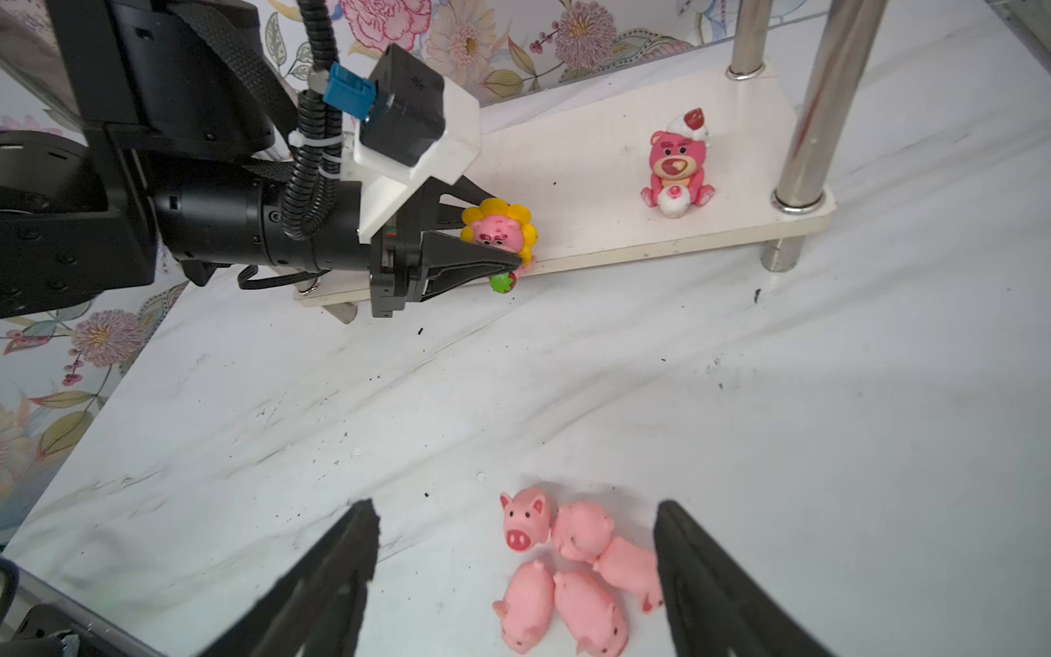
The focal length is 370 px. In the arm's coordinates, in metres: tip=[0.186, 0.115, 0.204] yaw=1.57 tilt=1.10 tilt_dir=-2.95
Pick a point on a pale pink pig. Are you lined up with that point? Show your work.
Pale pink pig: at (585, 605)
Spot straight below the gripper: (605, 552)
Offset right in the image ≈ -0.016 m
Offset up in the image ≈ -0.025 m
Image right, in the arm's axes = (cos(yaw), sin(yaw)) = (cos(1.57), sin(1.57)) = (0.001, 1.000)
Image up, in the arm's axes = (-sin(yaw), cos(yaw)) = (-1.000, 0.001)
Move = offset right * image right + offset up * image up = -0.016 * (0.001, 1.000) + (-0.025) * (-1.000, 0.001) = (0.025, -0.016) m
New position = tip + move = (0.186, 0.115) + (0.025, -0.016) = (0.211, 0.099) m
Length of the move = sqrt(0.025^2 + (-0.016)^2) = 0.030 m
Lined up (within 0.02 m)? 0.030 >= 0.02, so no
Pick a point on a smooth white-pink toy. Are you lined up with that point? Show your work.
Smooth white-pink toy: at (523, 610)
Spot straight below the gripper: (605, 552)
Offset right in the image ≈ -0.055 m
Offset up in the image ≈ -0.027 m
Image right, in the arm's axes = (cos(yaw), sin(yaw)) = (cos(1.57), sin(1.57)) = (0.001, 1.000)
Image up, in the arm's axes = (-sin(yaw), cos(yaw)) = (-1.000, 0.001)
Move = offset right * image right + offset up * image up = -0.055 * (0.001, 1.000) + (-0.027) * (-1.000, 0.001) = (0.027, -0.055) m
New position = tip + move = (0.186, 0.115) + (0.027, -0.055) = (0.213, 0.060) m
Length of the move = sqrt(0.027^2 + (-0.055)^2) = 0.061 m
Lined up (within 0.02 m)? 0.061 >= 0.02, so no
